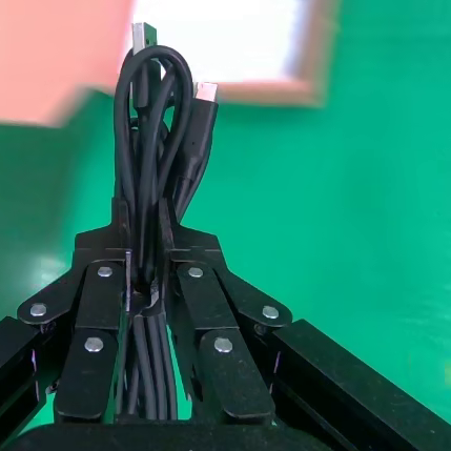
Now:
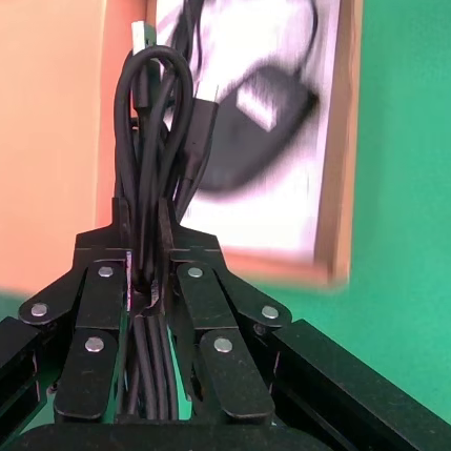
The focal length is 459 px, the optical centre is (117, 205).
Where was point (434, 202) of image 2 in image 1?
[390, 22]
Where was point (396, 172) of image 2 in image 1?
[362, 0]
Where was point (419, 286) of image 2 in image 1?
[372, 92]
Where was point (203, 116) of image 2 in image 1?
moved
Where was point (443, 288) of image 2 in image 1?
[390, 91]
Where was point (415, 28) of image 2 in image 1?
out of view
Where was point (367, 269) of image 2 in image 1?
[331, 82]
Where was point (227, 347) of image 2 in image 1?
on the gripper
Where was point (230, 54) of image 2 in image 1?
out of view
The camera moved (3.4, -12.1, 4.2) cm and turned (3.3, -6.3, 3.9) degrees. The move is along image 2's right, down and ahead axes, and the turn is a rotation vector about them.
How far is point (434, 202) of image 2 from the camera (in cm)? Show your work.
In image 1: (390, 22)
Lens distortion: small
Corrected for the turn = (390, 22) rotated by (-3.3, 6.3, -3.9) degrees = (442, 19)
Shift in y = 19 - 202 = -183 px
Pixels from centre = 19 - 205 = -186 px
Depth = (focal length × move down - pixels from centre × move ahead) / shift = (459 × (-12.1) - (-186) × 4.2) / (-183) = (-5553.9 - (-781.2)) / (-183) = -4772.7 / (-183) = 26.1 cm
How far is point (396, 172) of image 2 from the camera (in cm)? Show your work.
In image 1: (362, 0)
Lens distortion: small
Corrected for the turn = (362, 0) rotated by (-3.3, 6.3, -3.9) degrees = (409, 0)
Shift in y = 0 - 172 = -172 px
Pixels from centre = 0 - 205 = -205 px
Depth = (focal length × move down - pixels from centre × move ahead) / shift = (459 × (-12.1) - (-205) × 4.2) / (-172) = (-5553.9 - (-861)) / (-172) = -4692.9 / (-172) = 27.3 cm
